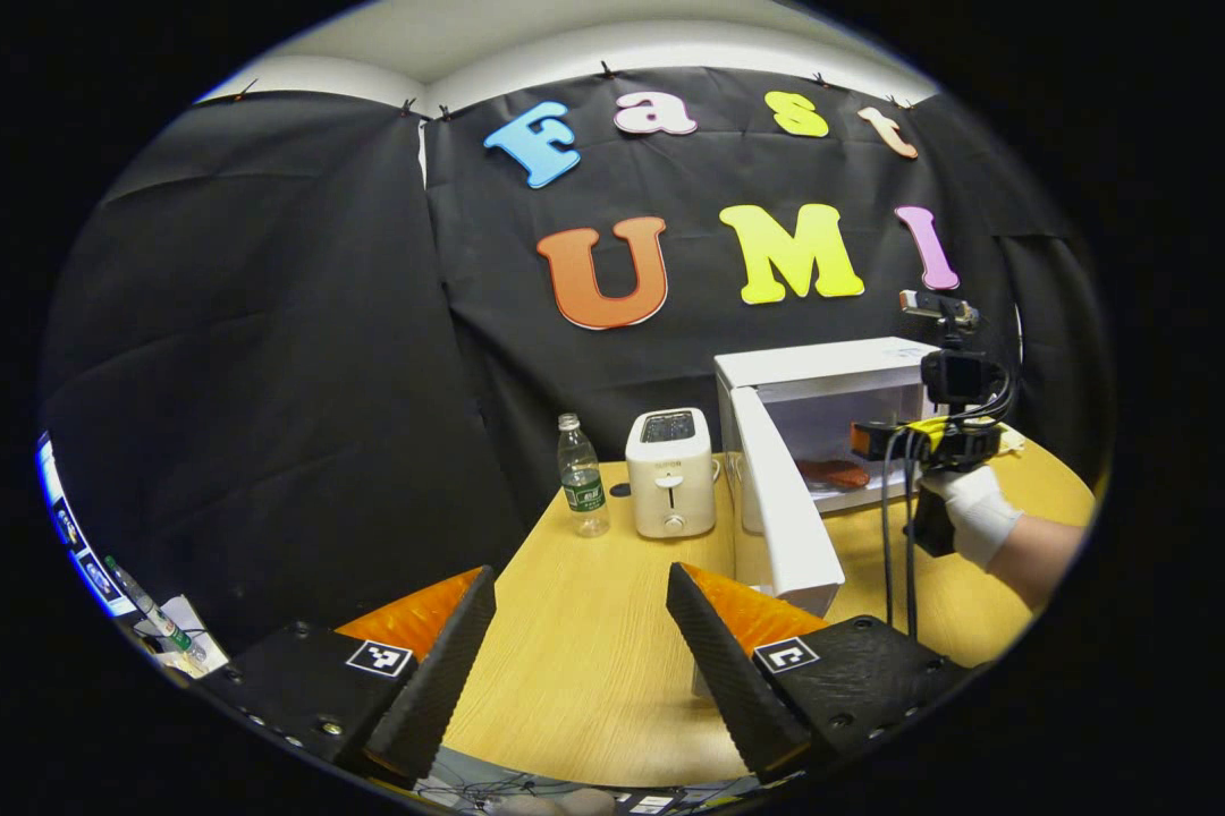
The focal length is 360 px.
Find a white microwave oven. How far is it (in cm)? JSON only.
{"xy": [828, 365], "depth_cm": 41.3}
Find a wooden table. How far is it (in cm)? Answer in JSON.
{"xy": [592, 680], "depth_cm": 25.9}
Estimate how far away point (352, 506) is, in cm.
57.4
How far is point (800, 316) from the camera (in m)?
0.741
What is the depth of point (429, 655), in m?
0.071
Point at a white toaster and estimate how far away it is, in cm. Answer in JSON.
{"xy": [670, 473], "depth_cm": 45.9}
